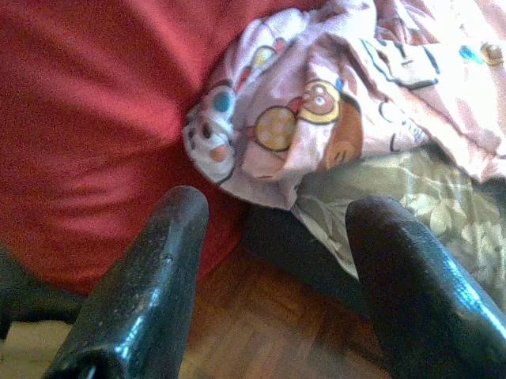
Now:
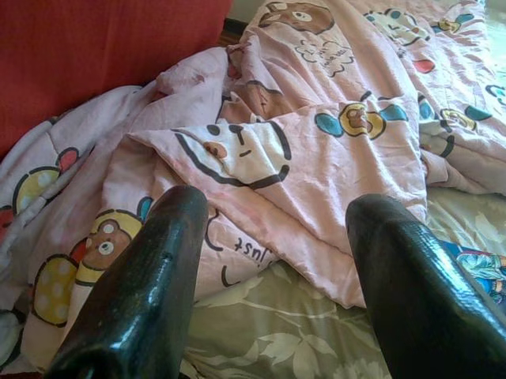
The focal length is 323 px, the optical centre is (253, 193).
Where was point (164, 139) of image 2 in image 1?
[353, 41]
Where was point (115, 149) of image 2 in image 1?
[312, 43]
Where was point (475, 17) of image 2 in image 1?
out of view
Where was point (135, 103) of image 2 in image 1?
[311, 18]
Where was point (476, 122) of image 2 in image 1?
out of view
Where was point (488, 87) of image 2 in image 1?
out of view
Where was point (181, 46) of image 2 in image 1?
out of view
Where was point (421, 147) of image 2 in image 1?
out of view
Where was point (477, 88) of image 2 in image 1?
out of view
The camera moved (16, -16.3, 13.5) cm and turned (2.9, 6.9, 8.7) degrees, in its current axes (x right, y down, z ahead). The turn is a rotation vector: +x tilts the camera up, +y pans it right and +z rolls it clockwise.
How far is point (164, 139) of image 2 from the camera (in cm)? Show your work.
Same point in image 1: (353, 41)
Lens distortion: small
With the camera's turn undone = (353, 41) rotated by (-2.9, -6.9, -8.7) degrees = (289, 54)
Parallax in x = 289 − 164 = 125 px
Pixels from centre = 289 − 253 = 36 px
Depth = (focal length × move right − pixels from centre × move ahead) ÷ parallax = (323 × 16 − 36 × 13.5) ÷ 125 = (5168 − 486) ÷ 125 = 4682 ÷ 125 = 37.5 cm
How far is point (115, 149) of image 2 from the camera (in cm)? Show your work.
Same point in image 1: (312, 43)
Lens distortion: small
With the camera's turn undone = (312, 43) rotated by (-2.9, -6.9, -8.7) degrees = (250, 60)
Parallax in x = 250 − 115 = 135 px
Pixels from centre = 250 − 253 = -3 px
Depth = (focal length × move right − pixels from centre × move ahead) ÷ parallax = (323 × 16 − (-3) × 13.5) ÷ 135 = (5168 − (-40.5)) ÷ 135 = 5208.5 ÷ 135 = 38.6 cm
